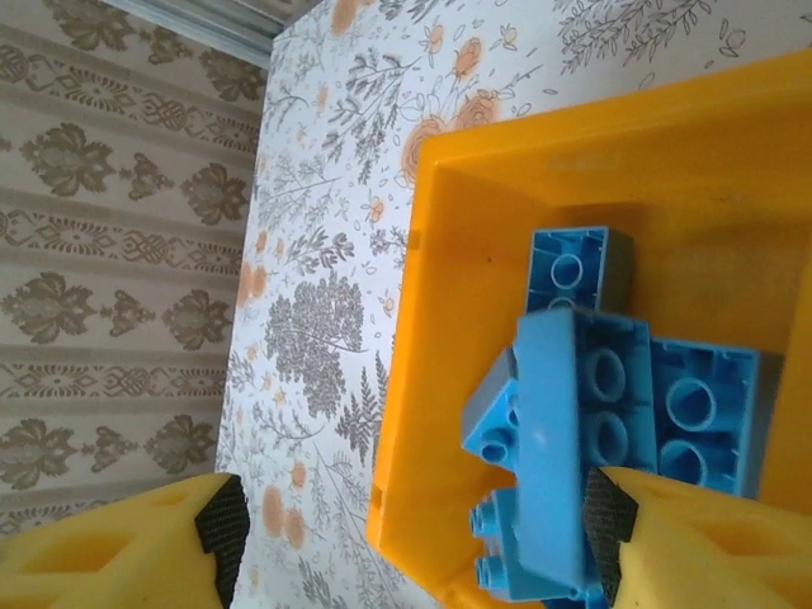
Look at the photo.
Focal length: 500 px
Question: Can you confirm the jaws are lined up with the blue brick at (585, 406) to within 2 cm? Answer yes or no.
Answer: No.

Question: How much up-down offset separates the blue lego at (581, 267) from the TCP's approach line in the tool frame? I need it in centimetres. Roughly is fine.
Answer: 1 cm up.

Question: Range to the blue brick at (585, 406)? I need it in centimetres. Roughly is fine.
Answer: 12 cm.

